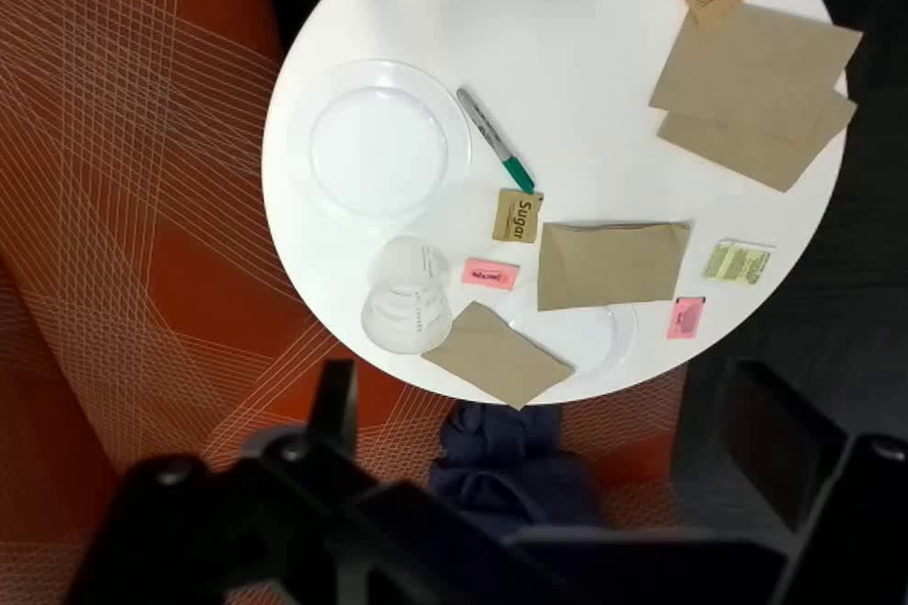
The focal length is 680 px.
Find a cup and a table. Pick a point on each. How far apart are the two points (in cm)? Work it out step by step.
Cup: at (406, 301), depth: about 70.6 cm
Table: at (598, 75), depth: about 65.0 cm
Offset in the image plane: about 28.5 cm
Depth offset = 70.6 - 65.0 = 5.6 cm
Straight-line distance = sqrt(offset in the image plane^2 + depth offset^2) = sqrt(28.5^2 + 5.6^2) = 29.0 cm
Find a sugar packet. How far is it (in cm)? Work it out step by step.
Location: (518, 216)
Edge pixels: (513, 241), (520, 191)
Size in pixels = sqrt((520 - 513)^2 + (241 - 191)^2) = 50 px
Physical size: about 5.8 cm
Distance = focal length * physical size / size in pixels = 680 * 5.8 / 50 = 78.9 cm
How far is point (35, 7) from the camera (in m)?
0.84
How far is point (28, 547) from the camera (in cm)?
119.5
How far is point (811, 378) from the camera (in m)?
1.64
